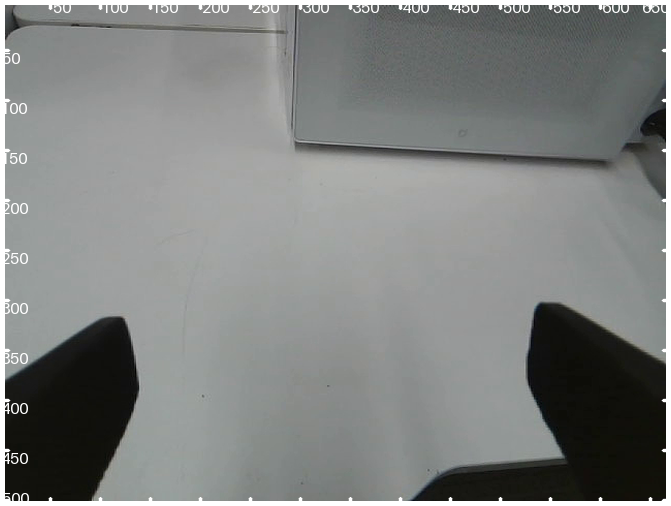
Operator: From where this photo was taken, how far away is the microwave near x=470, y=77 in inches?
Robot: Around 21.3 inches
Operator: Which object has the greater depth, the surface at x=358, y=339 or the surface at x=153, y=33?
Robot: The surface at x=153, y=33
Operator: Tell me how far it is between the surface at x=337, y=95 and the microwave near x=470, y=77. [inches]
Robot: Around 4.6 inches
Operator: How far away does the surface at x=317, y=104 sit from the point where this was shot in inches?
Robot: Around 21.2 inches
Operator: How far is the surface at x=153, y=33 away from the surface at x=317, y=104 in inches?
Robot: Around 11.3 inches
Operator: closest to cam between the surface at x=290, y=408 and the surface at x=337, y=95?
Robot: The surface at x=290, y=408
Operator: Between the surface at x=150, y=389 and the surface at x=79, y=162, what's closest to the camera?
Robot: The surface at x=150, y=389
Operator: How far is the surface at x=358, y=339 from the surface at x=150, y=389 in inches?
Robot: Around 5.8 inches
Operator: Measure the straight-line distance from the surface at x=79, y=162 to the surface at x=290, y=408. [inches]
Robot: Around 12.0 inches
